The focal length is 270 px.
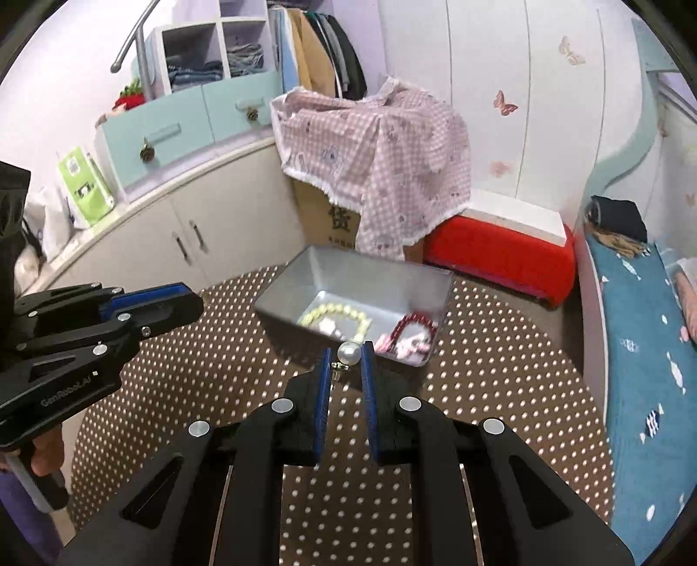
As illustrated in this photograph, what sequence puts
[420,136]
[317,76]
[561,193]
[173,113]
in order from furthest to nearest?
[561,193]
[317,76]
[420,136]
[173,113]

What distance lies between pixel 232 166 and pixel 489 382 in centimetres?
93.8

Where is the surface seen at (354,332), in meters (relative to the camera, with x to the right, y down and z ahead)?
(0.011, 0.041, 0.261)

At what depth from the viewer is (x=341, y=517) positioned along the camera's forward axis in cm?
13.9

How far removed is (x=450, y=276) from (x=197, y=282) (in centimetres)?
87.0

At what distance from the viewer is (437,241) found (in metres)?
1.257

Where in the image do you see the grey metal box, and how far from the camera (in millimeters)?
[349,270], 265 millimeters

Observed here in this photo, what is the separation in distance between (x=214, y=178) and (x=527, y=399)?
952 millimetres

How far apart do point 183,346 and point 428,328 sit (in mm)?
273

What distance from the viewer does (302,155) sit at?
0.887m

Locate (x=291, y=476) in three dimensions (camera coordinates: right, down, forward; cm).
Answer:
(-4.0, 14.1, 16.6)

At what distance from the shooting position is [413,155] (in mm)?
792

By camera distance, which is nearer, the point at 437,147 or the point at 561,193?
the point at 437,147

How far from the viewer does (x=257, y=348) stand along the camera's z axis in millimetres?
264

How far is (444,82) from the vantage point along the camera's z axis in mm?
989

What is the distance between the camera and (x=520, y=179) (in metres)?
1.101

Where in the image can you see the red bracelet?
(414, 327)

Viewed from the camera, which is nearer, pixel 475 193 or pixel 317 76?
pixel 317 76

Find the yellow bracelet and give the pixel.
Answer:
[338, 316]

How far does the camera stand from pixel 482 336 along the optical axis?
0.786 feet
